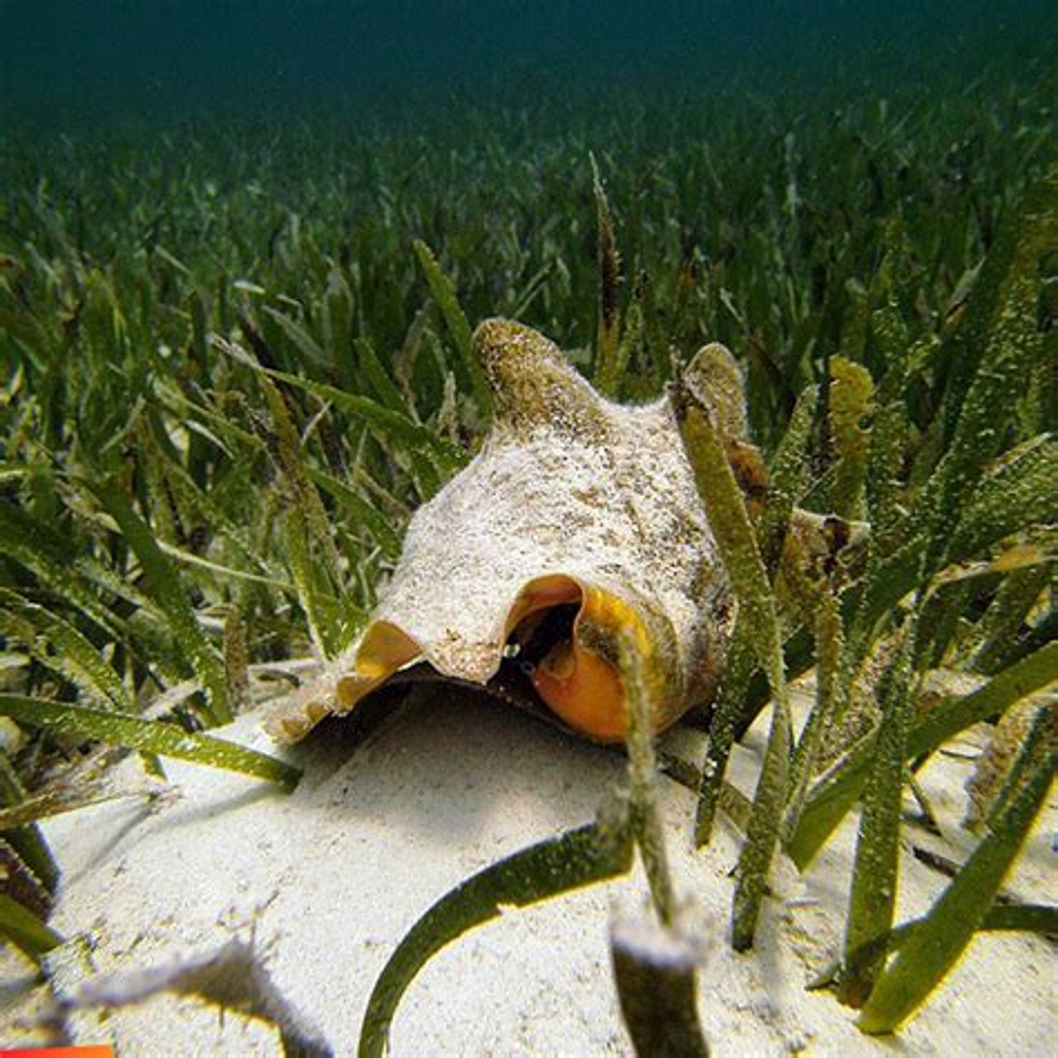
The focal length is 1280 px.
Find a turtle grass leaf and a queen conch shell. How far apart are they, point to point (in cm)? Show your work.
Turtle grass leaf: pixel (762, 641), depth ≈ 39.4 cm
Queen conch shell: pixel (559, 552), depth ≈ 42.9 cm
Offset across the image ≈ 6.7 cm
Depth offset = 42.9 - 39.4 = 3.5 cm
Distance = sqrt(offset across the image^2 + depth offset^2) = sqrt(6.7^2 + 3.5^2) = 7.6 cm
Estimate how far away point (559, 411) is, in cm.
48.2
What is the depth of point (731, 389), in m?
0.523
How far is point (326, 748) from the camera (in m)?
0.477
